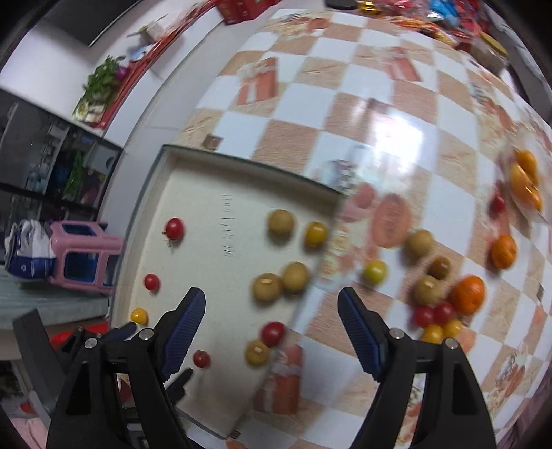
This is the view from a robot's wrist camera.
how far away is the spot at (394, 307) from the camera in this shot 6.5 inches.
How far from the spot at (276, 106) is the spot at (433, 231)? 8.7 inches.
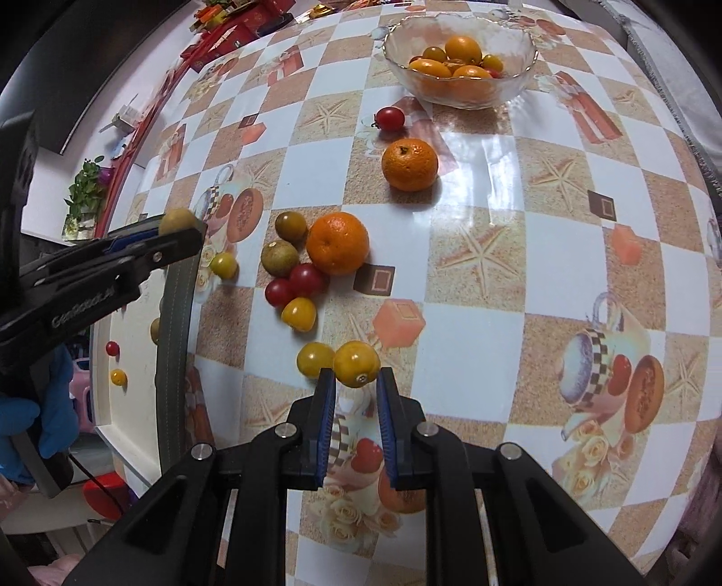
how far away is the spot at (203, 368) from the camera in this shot 8.5 inches.
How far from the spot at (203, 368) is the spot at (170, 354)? 1.4 inches.
